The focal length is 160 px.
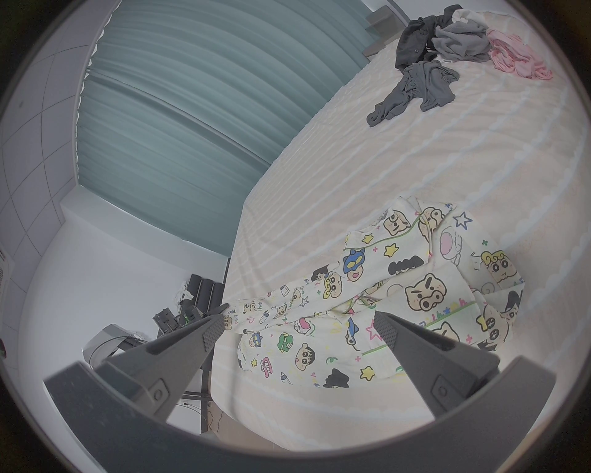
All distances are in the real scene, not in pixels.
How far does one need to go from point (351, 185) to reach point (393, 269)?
24.6 cm

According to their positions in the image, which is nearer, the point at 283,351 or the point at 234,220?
the point at 283,351

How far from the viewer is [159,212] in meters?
1.681

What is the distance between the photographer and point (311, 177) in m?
0.553

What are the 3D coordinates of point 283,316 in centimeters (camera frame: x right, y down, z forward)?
(-2.2, 16.3, 30.5)

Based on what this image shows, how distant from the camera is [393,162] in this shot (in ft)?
0.931

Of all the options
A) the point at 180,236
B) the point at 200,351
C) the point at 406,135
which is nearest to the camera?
the point at 200,351

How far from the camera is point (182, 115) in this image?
98.6 cm

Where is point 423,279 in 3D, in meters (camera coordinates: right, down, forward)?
(0.157, 0.052, 0.159)

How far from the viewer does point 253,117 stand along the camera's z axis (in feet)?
3.742

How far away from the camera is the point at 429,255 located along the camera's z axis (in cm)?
16.8

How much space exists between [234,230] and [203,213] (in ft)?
1.522

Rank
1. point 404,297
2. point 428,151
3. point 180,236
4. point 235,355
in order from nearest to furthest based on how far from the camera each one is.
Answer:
point 404,297, point 428,151, point 235,355, point 180,236

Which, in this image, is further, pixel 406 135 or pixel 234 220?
pixel 234 220

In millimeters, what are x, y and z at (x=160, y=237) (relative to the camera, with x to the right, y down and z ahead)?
(-1891, 16, 1821)

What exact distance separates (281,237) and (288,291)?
0.694 feet

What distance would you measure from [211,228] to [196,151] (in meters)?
1.032

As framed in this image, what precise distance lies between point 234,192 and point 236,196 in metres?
0.057

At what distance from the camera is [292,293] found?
1.185ft

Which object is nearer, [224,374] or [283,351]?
[283,351]

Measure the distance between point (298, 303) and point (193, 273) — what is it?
7.229ft

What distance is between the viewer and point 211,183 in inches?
61.05

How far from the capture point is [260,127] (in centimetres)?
120.9
